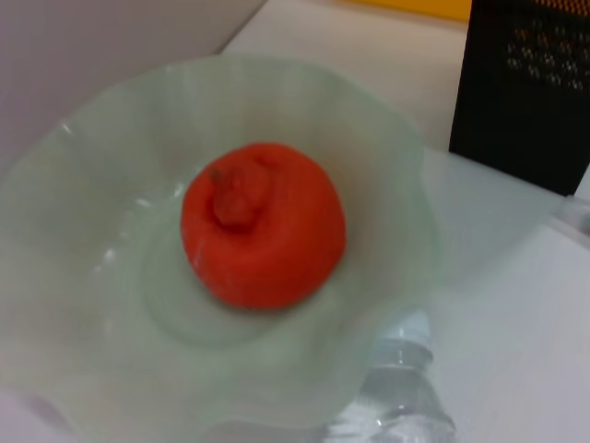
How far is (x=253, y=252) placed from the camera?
0.825ft

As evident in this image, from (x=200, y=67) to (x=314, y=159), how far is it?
84mm

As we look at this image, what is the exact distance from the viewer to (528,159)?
0.297 meters

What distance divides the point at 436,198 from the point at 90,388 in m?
0.202

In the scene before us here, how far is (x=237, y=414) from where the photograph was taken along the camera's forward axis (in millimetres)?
253

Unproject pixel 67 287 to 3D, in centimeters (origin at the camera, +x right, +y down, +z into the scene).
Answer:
(-11.4, 3.3, 29.1)

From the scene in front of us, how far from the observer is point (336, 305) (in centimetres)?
28.1

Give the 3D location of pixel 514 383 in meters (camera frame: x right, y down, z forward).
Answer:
(0.101, 0.072, 0.254)

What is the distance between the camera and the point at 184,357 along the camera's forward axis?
280 mm

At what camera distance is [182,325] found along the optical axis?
0.290 metres

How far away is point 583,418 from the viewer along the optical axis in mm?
242

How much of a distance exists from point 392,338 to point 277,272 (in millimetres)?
65

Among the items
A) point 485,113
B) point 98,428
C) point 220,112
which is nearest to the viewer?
point 98,428

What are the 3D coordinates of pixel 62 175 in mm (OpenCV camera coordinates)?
(-119, -25, 297)

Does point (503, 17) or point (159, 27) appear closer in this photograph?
point (503, 17)

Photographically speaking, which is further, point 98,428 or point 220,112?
point 220,112

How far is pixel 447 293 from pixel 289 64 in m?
0.149

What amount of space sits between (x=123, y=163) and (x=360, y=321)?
164mm

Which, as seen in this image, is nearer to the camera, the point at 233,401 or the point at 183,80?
the point at 233,401

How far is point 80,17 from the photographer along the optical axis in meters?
0.293

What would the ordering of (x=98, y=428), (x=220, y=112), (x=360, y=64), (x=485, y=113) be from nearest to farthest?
(x=98, y=428) < (x=485, y=113) < (x=220, y=112) < (x=360, y=64)

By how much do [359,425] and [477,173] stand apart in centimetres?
15.6

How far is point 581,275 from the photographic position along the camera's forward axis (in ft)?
0.911
